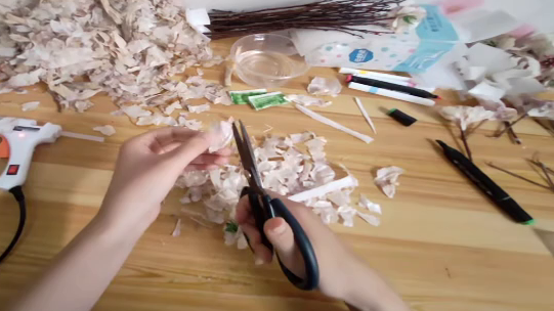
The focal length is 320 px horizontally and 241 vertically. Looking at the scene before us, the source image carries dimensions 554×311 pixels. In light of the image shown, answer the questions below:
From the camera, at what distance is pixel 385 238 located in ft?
1.371

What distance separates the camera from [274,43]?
19.92 inches

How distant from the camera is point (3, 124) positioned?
1.049 feet

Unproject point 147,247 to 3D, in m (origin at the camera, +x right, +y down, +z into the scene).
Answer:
(-0.134, 0.125, 0.339)

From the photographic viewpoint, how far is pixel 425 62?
0.531m

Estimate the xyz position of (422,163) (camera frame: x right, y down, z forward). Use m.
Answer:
(0.181, 0.009, 0.484)

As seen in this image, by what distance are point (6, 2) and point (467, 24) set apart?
657 mm

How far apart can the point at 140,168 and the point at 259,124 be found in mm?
234

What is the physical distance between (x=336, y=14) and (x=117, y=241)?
18.55 inches

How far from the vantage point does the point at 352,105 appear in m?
0.503

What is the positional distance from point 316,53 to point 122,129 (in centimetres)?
33.4

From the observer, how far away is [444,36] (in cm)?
48.5

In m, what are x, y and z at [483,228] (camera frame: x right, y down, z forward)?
(0.225, 0.102, 0.462)

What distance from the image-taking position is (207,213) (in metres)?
0.365

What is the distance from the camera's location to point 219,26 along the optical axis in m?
0.504

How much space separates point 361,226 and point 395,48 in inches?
12.71

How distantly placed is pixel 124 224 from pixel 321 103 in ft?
1.158

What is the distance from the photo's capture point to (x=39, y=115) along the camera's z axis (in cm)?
35.8
